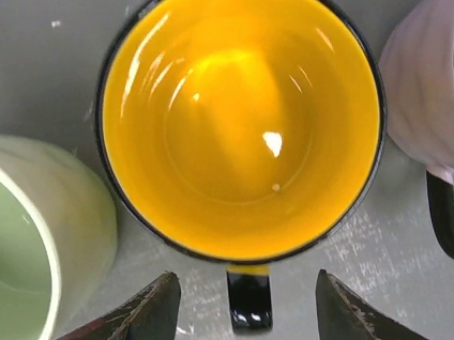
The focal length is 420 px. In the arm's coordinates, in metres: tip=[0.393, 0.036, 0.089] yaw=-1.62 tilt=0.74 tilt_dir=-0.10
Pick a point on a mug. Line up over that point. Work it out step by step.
Mug: pixel (242, 169)
Where the gripper would land: (247, 282)
Gap right in the picture ≈ -0.002 m
Gap up in the picture ≈ 0.040 m
Picture right, in the arm's axes = (cos(yaw), sin(yaw)) = (cos(-1.62), sin(-1.62)) = (-0.049, -0.999)
Picture up, in the arm's axes = (-sin(yaw), cos(yaw)) = (0.999, -0.049)
Move = gap right × picture right + gap up × picture up = -0.002 × (-0.049, -0.999) + 0.040 × (0.999, -0.049) = (0.040, 0.000) m
Goal = tip + move = (0.393, 0.036) + (0.040, 0.000) = (0.433, 0.036) m
Distance to move = √(0.040² + 0.000²) = 0.040 m
Lined up to begin with (within 0.02 m)? 0.040 ≥ 0.02, so no
